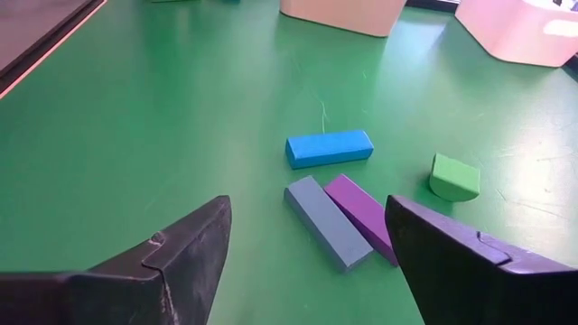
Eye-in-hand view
Question: In a left-right mirrored copy of the photo, which side of the small green block at pixel (454, 177) is the purple bar at pixel (361, 217) on, left or right?
Answer: Right.

Question: If a tool sweeps the purple bar at pixel (361, 217) rightward in the camera image, does the purple bar at pixel (361, 217) get closer to the small green block at pixel (454, 177)?
Answer: Yes.

